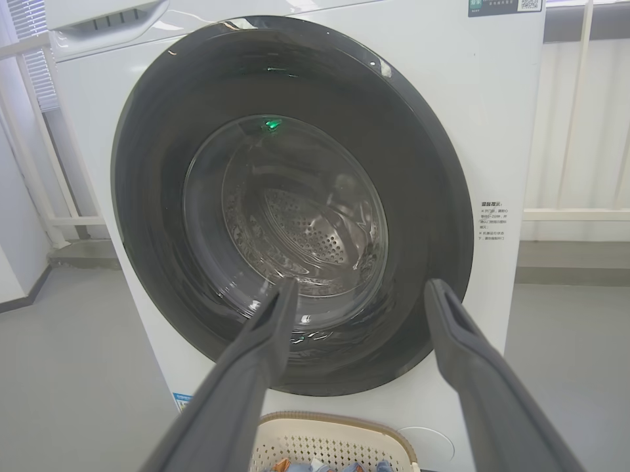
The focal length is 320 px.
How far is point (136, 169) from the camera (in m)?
0.405
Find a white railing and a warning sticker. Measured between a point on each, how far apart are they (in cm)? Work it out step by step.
White railing: at (35, 43), depth ≈ 121.0 cm
Warning sticker: at (493, 214), depth ≈ 35.4 cm
Gap in the image plane ≈ 160.3 cm
Depth gap = 121.0 − 35.4 = 85.6 cm
Total distance = √(gap in the image plane² + depth gap²) = √(160.3² + 85.6²) = 181.7 cm
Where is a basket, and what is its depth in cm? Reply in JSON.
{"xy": [300, 436], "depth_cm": 53.1}
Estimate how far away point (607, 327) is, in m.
0.869
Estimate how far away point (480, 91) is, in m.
0.314
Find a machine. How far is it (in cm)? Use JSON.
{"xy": [303, 128], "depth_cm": 36.7}
